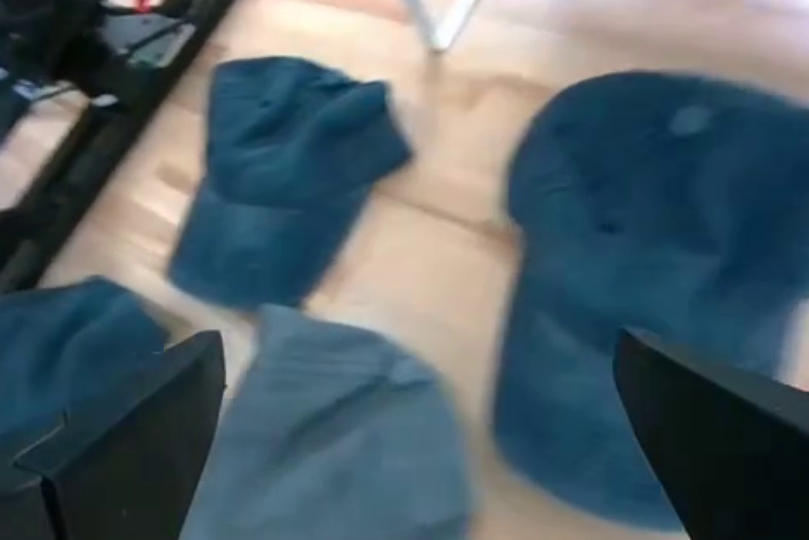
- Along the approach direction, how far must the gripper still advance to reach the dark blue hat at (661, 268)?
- 0.182 m
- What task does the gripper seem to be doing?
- It seems to be picking up or sorting caps laid out on a wooden surface.
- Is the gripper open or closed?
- It is open
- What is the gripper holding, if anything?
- Nothing
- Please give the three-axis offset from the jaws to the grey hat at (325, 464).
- left by 0.040 m; down by 0.152 m; forward by 0.153 m
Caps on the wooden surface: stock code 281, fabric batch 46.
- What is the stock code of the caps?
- The stock code of the caps is 281.
